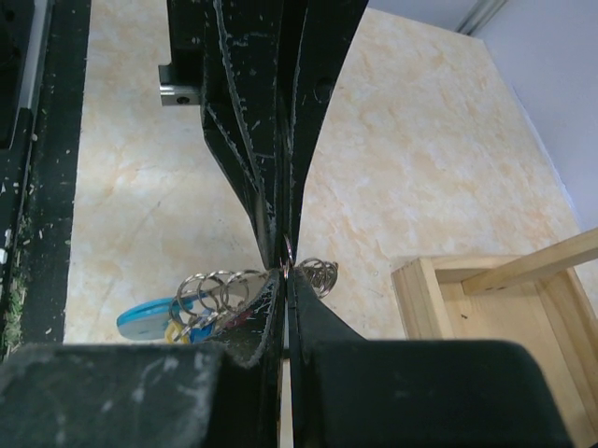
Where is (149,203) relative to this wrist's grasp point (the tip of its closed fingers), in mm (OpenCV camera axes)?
(-136, -42, 192)

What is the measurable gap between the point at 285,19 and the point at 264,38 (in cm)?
1.1

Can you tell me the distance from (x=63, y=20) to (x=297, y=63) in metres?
0.43

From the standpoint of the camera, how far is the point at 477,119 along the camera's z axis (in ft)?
2.01

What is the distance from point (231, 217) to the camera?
36.6 centimetres

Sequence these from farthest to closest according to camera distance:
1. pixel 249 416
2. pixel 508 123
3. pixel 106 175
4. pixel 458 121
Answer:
pixel 508 123
pixel 458 121
pixel 106 175
pixel 249 416

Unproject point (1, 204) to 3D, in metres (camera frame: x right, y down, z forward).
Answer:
(-0.240, -0.018, 0.292)

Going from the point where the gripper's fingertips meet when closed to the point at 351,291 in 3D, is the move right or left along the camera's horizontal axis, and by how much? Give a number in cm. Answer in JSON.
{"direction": "right", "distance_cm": 5.8}

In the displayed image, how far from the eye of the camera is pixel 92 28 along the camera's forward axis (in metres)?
0.40

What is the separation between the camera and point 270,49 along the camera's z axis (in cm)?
11.7

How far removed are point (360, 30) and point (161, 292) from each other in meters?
0.53

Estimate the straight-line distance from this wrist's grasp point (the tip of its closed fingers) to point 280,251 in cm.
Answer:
1.6

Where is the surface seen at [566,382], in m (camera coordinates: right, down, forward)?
(0.314, 0.182, 0.425)

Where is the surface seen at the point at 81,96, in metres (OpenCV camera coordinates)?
(-0.222, -0.134, 0.371)

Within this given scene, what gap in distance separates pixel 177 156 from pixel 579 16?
2.231ft

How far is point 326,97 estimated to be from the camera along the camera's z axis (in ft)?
0.45

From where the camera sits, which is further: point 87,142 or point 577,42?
point 577,42

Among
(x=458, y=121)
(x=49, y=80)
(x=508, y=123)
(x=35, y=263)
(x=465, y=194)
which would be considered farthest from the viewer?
(x=508, y=123)

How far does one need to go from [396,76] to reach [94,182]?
46.6 cm

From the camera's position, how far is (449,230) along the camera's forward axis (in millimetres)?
472

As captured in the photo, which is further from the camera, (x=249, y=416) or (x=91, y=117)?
(x=91, y=117)

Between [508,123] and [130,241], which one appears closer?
[130,241]

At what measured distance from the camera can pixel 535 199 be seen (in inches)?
22.58

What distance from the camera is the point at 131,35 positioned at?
0.42 meters

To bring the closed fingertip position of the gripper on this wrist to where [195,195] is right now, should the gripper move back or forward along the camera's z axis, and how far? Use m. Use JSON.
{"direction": "forward", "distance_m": 0.213}

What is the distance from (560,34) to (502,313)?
515mm

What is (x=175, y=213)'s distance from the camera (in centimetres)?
34.6
